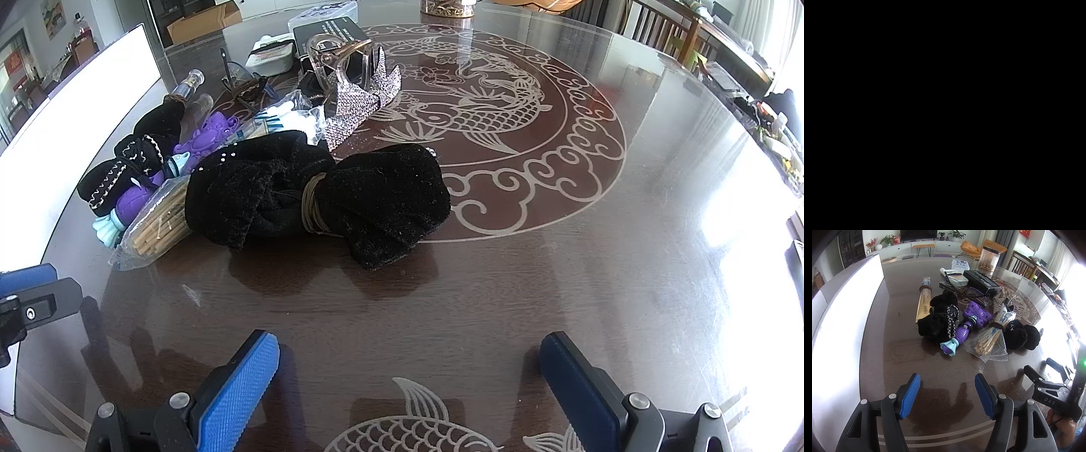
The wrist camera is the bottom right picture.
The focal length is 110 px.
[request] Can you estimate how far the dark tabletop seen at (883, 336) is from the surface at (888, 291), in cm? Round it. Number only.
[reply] 15
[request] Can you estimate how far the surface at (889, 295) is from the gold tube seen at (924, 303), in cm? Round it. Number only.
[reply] 11
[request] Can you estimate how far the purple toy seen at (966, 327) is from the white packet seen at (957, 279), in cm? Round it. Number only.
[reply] 17
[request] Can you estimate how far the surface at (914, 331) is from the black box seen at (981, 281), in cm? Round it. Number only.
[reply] 21
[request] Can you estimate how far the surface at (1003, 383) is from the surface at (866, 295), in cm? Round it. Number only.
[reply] 32
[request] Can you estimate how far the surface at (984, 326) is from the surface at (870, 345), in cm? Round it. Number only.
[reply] 21
